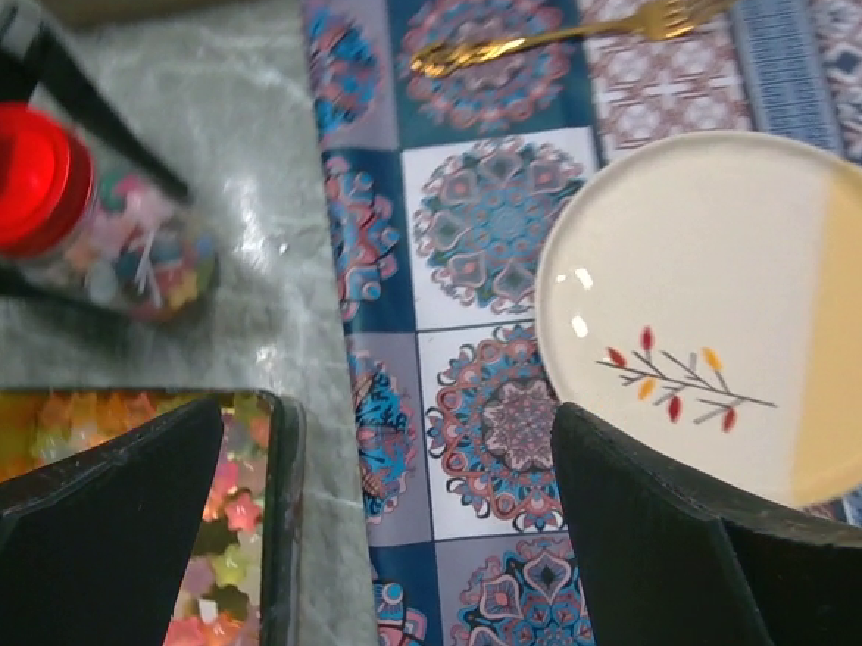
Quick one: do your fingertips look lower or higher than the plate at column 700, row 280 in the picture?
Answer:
Lower.
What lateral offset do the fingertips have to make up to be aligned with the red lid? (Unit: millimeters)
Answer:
Left 156mm.
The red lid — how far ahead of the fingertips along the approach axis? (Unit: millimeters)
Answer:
122mm.
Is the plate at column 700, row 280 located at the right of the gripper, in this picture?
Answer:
Yes.
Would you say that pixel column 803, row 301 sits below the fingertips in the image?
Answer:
No.
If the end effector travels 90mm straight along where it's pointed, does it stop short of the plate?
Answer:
Yes.
